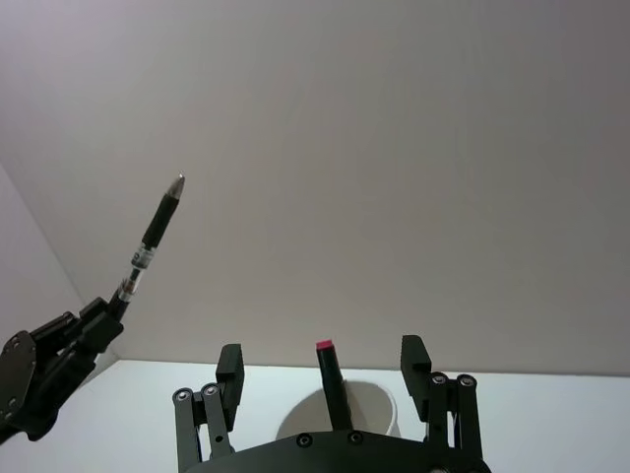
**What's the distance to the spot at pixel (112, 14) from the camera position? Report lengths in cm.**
44.8 cm

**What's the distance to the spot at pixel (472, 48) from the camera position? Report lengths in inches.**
11.2 in

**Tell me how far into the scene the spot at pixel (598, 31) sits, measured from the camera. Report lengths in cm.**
24.7 cm

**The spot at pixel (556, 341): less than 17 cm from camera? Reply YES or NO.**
NO

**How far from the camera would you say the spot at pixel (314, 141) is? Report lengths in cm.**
38.7 cm

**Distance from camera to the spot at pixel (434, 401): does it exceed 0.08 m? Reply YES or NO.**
YES

